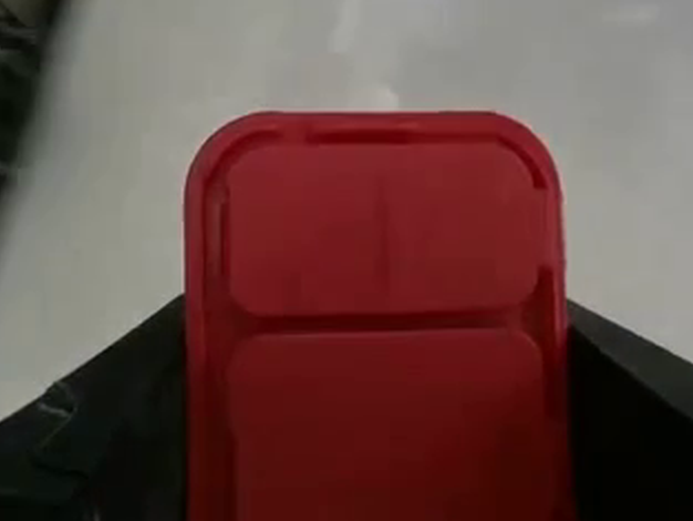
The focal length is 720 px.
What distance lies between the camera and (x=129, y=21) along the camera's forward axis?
1.036 ft

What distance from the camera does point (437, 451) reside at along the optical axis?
0.09m

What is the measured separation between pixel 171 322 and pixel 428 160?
0.127ft

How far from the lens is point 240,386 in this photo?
0.275ft

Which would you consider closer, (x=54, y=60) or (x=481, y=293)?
(x=481, y=293)

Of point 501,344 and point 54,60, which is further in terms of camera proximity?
point 54,60

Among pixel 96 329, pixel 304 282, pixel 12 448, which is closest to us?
pixel 12 448

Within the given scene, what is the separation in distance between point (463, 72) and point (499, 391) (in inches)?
9.70

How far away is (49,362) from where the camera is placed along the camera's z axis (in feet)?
0.94

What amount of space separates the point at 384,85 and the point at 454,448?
0.24m

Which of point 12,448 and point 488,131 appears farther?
point 488,131

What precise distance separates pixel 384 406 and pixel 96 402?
0.03m

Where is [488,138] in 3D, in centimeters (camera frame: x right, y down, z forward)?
(1.7, -1.5, 8.8)

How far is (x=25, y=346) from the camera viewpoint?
28.8 centimetres

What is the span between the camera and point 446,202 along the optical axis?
0.09 meters

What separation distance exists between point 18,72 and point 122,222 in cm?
7.5

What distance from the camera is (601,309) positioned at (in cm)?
29.2

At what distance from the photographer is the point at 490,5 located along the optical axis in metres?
0.32

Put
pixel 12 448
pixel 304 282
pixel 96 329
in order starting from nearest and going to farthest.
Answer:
1. pixel 12 448
2. pixel 304 282
3. pixel 96 329

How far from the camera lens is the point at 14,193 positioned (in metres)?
0.30

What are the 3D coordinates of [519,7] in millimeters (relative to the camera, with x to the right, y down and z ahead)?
(76, -112, 316)

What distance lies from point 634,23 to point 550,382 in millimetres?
276

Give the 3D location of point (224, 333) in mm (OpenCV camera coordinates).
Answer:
(-15, 9, 87)
